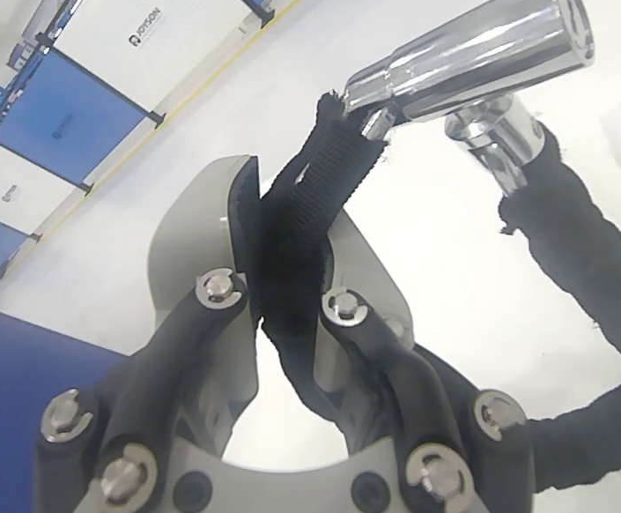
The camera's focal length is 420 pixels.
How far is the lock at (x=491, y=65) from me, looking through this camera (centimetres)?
The camera sees the lock at (x=491, y=65) at a depth of 7.6 centimeters.
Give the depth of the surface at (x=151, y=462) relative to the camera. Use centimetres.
The surface at (x=151, y=462) has a depth from the camera of 6.5 centimeters.
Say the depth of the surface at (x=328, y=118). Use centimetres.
The camera sees the surface at (x=328, y=118) at a depth of 10.0 centimeters.
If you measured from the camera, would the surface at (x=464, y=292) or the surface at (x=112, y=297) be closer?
From the camera's viewpoint, the closer of the surface at (x=464, y=292) and the surface at (x=112, y=297) is the surface at (x=464, y=292).
